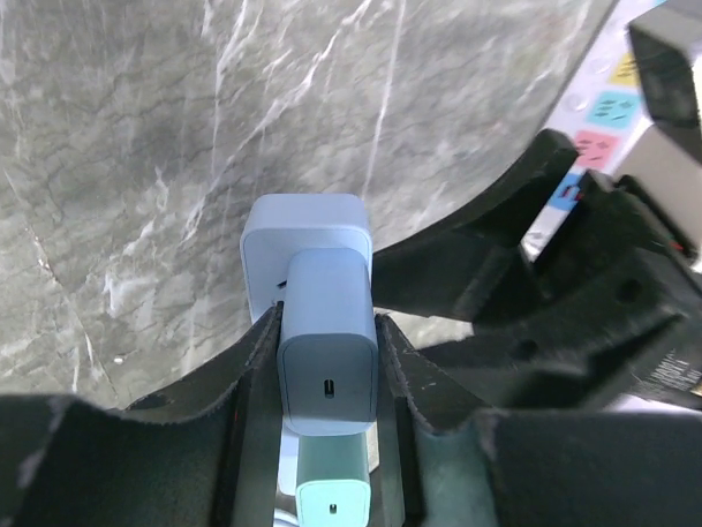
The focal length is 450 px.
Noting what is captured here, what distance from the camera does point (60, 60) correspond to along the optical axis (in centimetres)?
15.9

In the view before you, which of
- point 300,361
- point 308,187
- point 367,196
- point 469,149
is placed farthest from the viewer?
point 469,149

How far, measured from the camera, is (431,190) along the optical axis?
33.4cm

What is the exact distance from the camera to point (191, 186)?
0.208m

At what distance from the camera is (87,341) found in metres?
0.202

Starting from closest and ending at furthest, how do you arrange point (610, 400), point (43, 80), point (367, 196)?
point (610, 400), point (43, 80), point (367, 196)

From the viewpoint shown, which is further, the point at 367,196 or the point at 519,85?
the point at 519,85

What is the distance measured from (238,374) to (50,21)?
5.75 inches

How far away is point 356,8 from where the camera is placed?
23.4 cm

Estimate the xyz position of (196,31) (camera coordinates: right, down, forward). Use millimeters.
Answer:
(-64, -96, 186)

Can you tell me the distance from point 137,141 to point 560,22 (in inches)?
13.86

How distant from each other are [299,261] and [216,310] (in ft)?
0.375

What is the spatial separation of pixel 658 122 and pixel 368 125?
0.152 meters

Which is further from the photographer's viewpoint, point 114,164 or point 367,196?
point 367,196

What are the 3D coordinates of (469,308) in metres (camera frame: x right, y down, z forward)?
(0.058, 0.022, 0.221)

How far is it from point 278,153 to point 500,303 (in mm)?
133

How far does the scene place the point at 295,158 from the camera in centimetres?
24.2

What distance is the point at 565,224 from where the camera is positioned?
0.185m

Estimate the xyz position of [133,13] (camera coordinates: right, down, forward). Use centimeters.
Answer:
(-8.2, -9.4, 16.9)

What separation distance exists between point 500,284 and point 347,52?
0.144 metres

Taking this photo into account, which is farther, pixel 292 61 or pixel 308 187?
pixel 308 187

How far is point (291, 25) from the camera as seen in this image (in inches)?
8.39

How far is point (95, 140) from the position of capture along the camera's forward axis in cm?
17.5
